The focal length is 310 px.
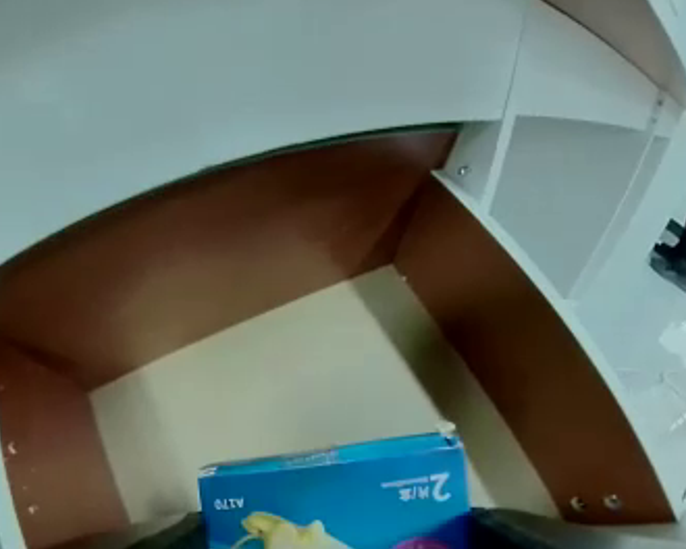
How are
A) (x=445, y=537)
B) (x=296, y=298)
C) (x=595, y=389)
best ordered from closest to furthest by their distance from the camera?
(x=445, y=537)
(x=595, y=389)
(x=296, y=298)

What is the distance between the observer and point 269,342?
20.4 cm

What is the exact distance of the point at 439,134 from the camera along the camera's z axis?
182 mm

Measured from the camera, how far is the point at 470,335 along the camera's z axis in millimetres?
209

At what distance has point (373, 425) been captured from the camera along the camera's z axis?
0.179 metres

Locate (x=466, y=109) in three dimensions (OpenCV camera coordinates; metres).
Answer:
(0.061, -0.086, 0.154)

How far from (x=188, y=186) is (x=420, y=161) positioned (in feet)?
0.432

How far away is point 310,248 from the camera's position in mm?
207

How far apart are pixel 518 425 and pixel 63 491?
288 millimetres

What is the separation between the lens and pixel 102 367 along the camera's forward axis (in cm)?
16.3

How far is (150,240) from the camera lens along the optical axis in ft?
0.450

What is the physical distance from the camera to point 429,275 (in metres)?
0.231

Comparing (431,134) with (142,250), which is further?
(431,134)

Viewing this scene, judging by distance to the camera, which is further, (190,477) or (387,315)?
(387,315)

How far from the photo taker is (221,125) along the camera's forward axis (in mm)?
101

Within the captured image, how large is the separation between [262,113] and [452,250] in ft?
0.476

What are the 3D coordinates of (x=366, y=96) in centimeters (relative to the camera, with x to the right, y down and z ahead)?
(0.9, -7.0, 12.1)

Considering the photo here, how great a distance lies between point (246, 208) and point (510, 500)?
0.799 ft

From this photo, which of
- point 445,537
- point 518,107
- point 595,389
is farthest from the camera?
point 518,107

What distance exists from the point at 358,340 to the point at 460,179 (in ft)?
0.407

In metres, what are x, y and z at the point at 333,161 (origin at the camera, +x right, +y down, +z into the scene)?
(-0.005, -0.058, 0.164)

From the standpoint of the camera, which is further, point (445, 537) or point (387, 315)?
point (387, 315)

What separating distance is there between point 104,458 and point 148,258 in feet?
0.404
